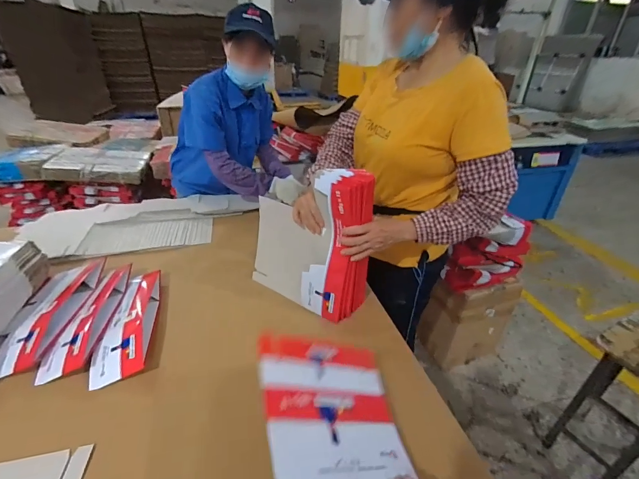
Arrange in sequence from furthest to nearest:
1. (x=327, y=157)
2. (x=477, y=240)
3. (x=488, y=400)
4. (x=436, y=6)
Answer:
(x=488, y=400) > (x=477, y=240) > (x=327, y=157) > (x=436, y=6)

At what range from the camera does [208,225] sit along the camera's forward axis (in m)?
1.201

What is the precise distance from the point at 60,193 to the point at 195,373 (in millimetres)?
2179

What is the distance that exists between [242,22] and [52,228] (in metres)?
1.008

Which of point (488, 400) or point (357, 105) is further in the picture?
point (488, 400)

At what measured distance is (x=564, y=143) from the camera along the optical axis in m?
2.190

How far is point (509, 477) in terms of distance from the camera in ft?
3.675

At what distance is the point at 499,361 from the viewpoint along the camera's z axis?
5.104 ft

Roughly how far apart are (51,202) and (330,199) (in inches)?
95.27

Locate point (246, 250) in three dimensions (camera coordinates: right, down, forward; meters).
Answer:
(-0.236, 0.035, 1.051)

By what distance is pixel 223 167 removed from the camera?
1.144 m

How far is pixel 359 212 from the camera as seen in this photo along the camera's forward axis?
0.671 m

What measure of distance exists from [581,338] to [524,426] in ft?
2.799

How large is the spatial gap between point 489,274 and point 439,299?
23.6cm

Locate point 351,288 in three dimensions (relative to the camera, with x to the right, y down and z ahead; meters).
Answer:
(0.076, 0.116, 0.762)

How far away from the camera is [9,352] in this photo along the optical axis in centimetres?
66.4

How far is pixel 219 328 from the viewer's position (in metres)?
0.806

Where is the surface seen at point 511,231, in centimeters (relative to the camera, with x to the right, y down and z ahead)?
(76.4, -3.3, 128.5)

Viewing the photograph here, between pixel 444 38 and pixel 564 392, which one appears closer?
pixel 444 38

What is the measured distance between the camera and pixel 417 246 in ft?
2.716

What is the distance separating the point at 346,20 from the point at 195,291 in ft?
6.749

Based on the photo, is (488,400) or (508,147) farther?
(488,400)

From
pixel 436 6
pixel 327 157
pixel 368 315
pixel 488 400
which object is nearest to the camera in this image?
pixel 436 6
